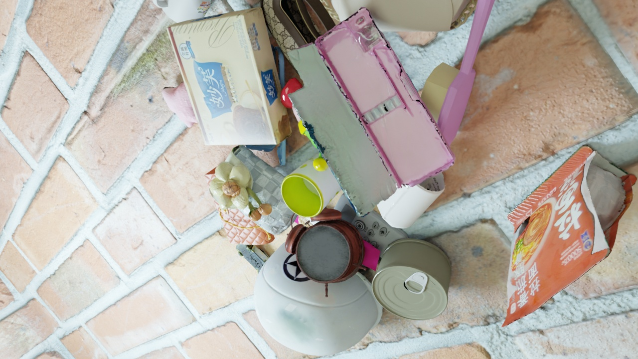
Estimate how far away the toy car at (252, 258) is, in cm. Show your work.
Endpoints: (236, 245), (261, 267)
Physical size ≈ 7.7 cm
Size in pixels = √((261 − 236)² + (267 − 245)²) = 33 px
Focal length ≈ 460 px
Distance from the camera = focal length × physical size ÷ size in pixels = 460 × 7.7 ÷ 33 = 107.3 cm
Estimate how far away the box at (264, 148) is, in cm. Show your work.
Endpoints: (279, 48), (279, 165)
Physical size ≈ 20.7 cm
Size in pixels = 165 − 48 = 117 px
Distance from the camera = focal length × physical size ÷ size in pixels = 460 × 20.7 ÷ 117 = 81.4 cm
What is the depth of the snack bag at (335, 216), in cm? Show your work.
Endpoints: (319, 214), (376, 269)
Physical size ≈ 15.3 cm
Size in pixels = √((376 − 319)² + (269 − 214)²) = 79 px
Distance from the camera = focal length × physical size ÷ size in pixels = 460 × 15.3 ÷ 79 = 89.1 cm
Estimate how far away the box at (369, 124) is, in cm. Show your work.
Endpoints: (326, 32), (414, 185)
Physical size ≈ 22.7 cm
Size in pixels = √((414 − 326)² + (185 − 32)²) = 177 px
Distance from the camera = focal length × physical size ÷ size in pixels = 460 × 22.7 ÷ 177 = 59.0 cm
